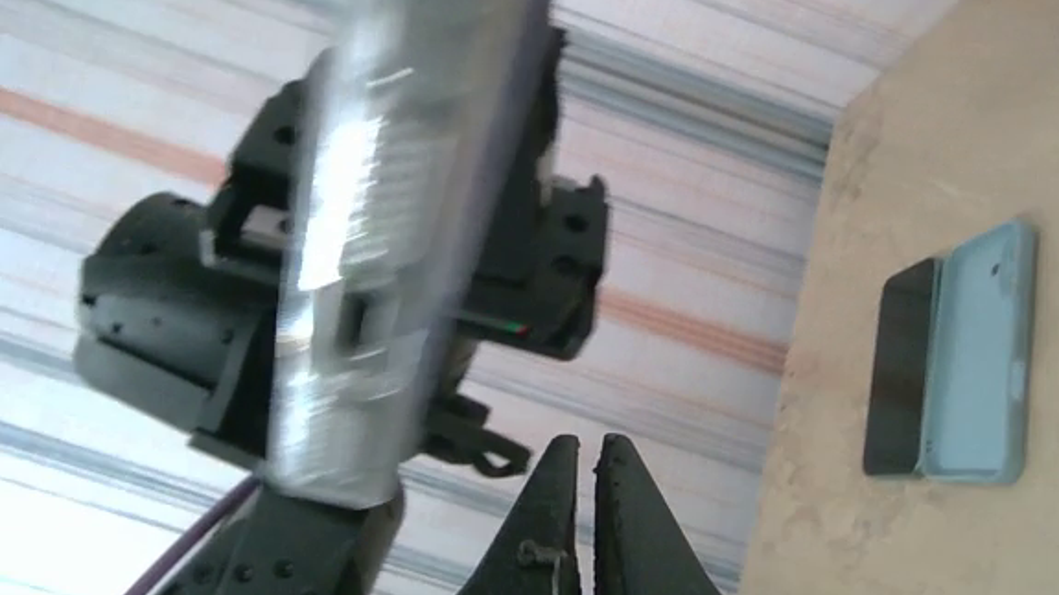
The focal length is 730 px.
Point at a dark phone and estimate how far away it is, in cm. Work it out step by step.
Pixel: (907, 301)
Opposite edges: (889, 476), (910, 267)
Size in the image = √((910 - 889)² + (476 - 267)²) = 210 px
Actual size ≈ 14.6 cm
Distance from the camera = focal length × actual size / size in the image = 730 × 14.6 / 210 = 50.8 cm
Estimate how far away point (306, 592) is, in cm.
24.3
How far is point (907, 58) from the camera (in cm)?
67.1
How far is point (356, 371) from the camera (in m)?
0.061
